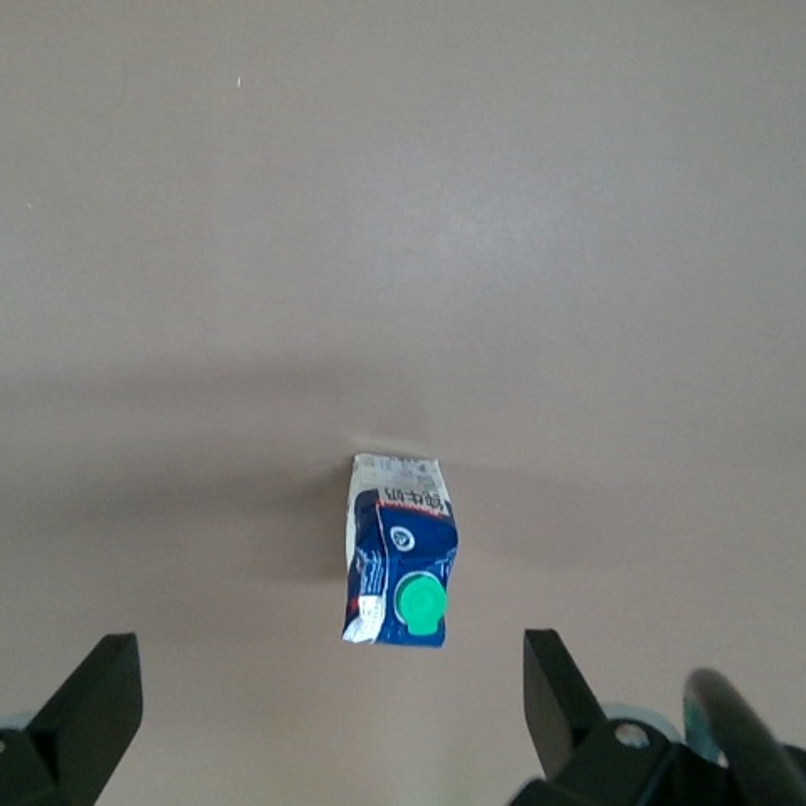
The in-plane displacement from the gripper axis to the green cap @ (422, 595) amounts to 4.2 cm right and 8.4 cm down.
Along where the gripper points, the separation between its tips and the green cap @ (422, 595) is 22.7 cm.
